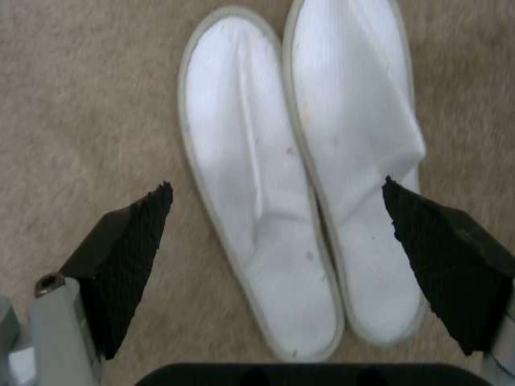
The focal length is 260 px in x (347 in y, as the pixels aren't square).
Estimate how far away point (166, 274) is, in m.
0.27
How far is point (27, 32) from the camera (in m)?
0.24
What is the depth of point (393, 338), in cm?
26.2
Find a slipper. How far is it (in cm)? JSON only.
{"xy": [245, 160], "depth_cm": 21.4}
